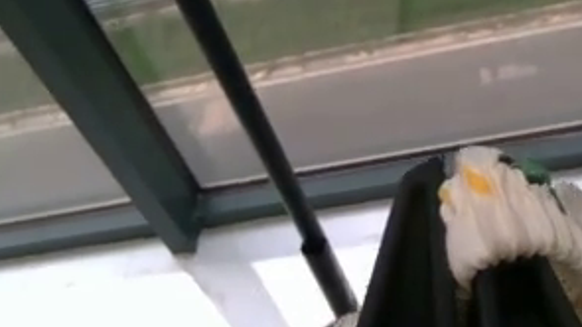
Prompt: So how far away from us is the spot at (x=64, y=79) in this picture?
Response: 1.58 meters.

Prompt: Which of these two is further from the camera: the spot at (x=34, y=190), the spot at (x=145, y=164)?
Response: The spot at (x=34, y=190).

Prompt: The spot at (x=58, y=81): more than 1.1 meters from the lens or not?
Response: Yep.

Prompt: Can you tell how far the spot at (x=334, y=164) is from the camera?
Response: 1.89 meters.

Prompt: How far away does the spot at (x=107, y=268) sit from the point where this was shot?
Response: 1.95 meters.

Prompt: What distance is the spot at (x=58, y=134) from the camera at?
Response: 1.87 meters.

